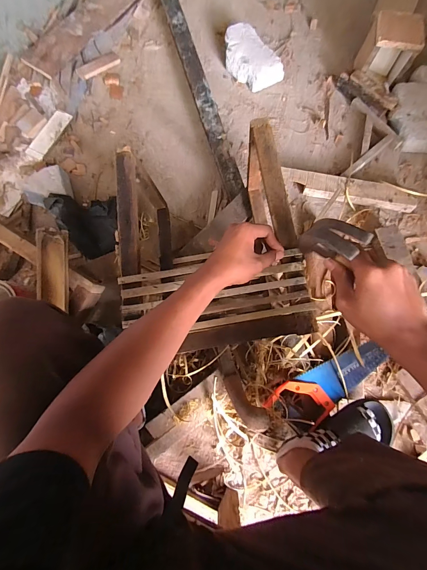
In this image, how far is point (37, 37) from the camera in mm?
967

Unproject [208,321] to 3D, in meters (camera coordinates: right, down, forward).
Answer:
(-0.008, 0.056, 0.451)

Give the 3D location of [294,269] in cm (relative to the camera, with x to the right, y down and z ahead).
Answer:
(12.7, -2.5, 45.7)

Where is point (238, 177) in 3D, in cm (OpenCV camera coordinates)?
(7.1, -30.6, 82.7)

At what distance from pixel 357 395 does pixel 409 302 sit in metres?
0.469

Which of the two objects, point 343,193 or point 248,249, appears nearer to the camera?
point 248,249

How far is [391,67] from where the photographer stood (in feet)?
2.966

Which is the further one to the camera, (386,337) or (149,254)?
(149,254)

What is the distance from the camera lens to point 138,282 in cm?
47.5

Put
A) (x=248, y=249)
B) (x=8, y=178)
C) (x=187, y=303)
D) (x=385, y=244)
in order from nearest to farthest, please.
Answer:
(x=187, y=303), (x=248, y=249), (x=385, y=244), (x=8, y=178)

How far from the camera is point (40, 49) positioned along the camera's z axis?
938 mm

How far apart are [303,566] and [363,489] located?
120 mm

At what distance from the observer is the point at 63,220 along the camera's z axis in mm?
779

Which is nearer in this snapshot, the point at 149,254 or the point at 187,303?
the point at 187,303

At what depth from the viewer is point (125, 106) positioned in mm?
943

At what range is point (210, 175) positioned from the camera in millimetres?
887

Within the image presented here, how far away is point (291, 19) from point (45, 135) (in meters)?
0.923

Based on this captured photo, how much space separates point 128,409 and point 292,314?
0.871 ft

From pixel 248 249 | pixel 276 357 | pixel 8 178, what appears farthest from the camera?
pixel 8 178

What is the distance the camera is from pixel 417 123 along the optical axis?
861 millimetres

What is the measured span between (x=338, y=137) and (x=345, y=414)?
800mm

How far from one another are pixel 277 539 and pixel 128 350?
1.049 feet

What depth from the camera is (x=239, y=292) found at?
1.513ft
